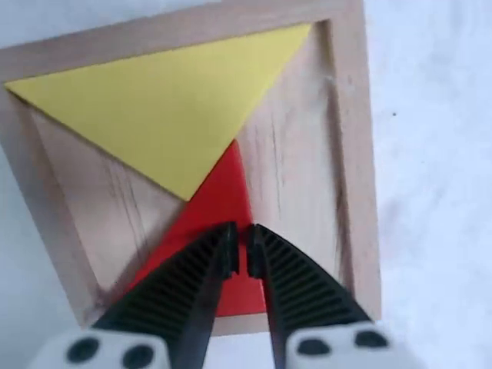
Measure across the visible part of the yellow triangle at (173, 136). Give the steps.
True size: about 5.4 cm
Edge pixels: (157, 52), (186, 200)
Apparent size = sqrt((186 - 157)^2 + (200 - 52)^2) = 151 px
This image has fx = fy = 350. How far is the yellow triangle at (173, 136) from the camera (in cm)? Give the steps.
Depth = focal length * true size / apparent size = 350 * 5.4 / 151 = 12.5 cm
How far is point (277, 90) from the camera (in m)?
0.13
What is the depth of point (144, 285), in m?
0.10
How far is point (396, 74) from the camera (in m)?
0.12
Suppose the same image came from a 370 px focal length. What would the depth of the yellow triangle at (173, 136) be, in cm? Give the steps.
Depth = focal length * true size / apparent size = 370 * 5.4 / 151 = 13.2 cm
